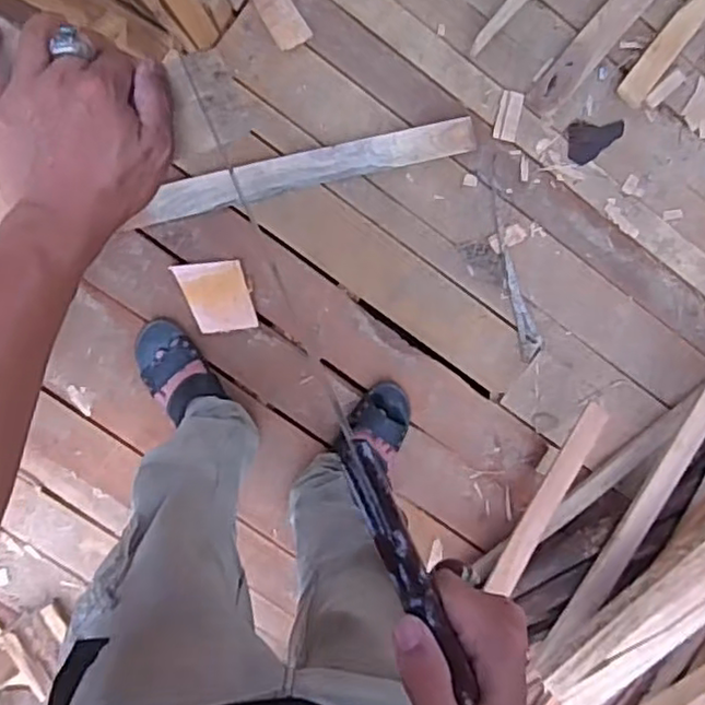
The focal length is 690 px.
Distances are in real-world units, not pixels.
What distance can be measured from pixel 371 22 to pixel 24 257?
0.940m

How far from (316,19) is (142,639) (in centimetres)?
96.7

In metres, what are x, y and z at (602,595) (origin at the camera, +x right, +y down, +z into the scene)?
(0.427, 0.407, 1.200)

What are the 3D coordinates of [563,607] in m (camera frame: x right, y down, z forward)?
(0.369, 0.437, 1.235)

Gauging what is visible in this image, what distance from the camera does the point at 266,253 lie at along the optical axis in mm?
1204

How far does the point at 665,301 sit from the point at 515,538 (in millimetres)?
510

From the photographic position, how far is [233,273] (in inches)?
47.55

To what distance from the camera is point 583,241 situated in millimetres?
1225

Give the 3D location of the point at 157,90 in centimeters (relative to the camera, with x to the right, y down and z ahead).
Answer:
(-11.5, -15.6, 40.7)

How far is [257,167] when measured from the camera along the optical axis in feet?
3.774

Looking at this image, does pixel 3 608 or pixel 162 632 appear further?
pixel 3 608

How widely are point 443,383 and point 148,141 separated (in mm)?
917

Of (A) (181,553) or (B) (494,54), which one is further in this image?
(B) (494,54)

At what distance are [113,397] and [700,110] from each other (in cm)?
117.0

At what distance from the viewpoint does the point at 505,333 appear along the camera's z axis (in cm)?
124.0

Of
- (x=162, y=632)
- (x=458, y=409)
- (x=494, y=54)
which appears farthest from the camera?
(x=458, y=409)

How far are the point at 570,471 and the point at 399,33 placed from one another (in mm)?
794

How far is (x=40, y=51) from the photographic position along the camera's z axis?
401 mm

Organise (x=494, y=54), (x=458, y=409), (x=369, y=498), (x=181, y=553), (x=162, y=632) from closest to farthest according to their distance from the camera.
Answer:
(x=369, y=498) < (x=162, y=632) < (x=181, y=553) < (x=494, y=54) < (x=458, y=409)

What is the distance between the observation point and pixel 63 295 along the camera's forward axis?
0.377 meters

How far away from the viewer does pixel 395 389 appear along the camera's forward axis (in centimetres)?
124.1

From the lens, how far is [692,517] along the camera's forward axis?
1.188 metres
